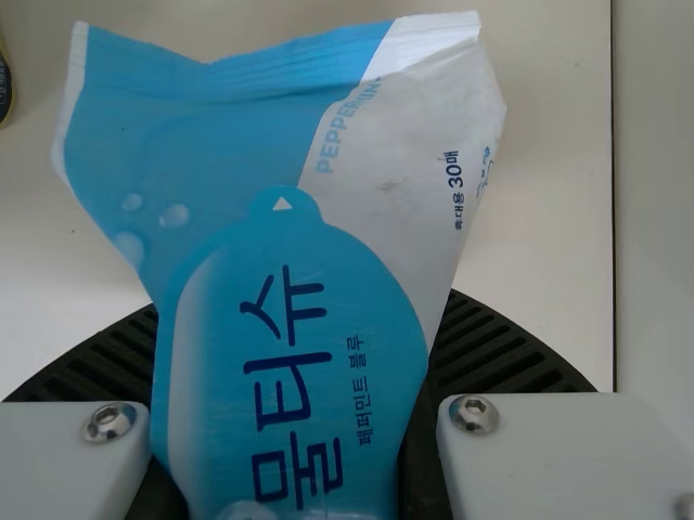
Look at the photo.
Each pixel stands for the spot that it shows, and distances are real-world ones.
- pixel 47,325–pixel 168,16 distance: 9.4 centimeters
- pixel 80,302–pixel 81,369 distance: 5.5 centimeters
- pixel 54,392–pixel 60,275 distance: 6.2 centimeters
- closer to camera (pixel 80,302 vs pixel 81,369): pixel 81,369
